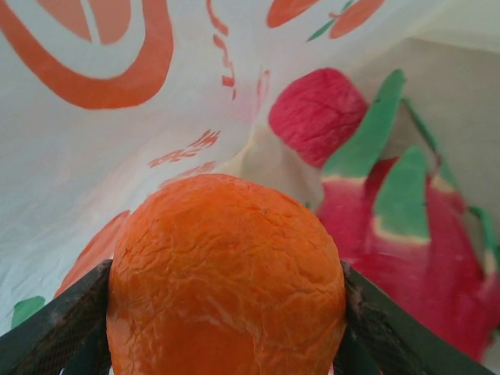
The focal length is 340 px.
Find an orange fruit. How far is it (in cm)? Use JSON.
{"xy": [226, 275], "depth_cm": 7.3}
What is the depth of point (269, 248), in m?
0.078
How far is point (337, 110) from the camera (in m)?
0.224
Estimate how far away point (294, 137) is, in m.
0.235
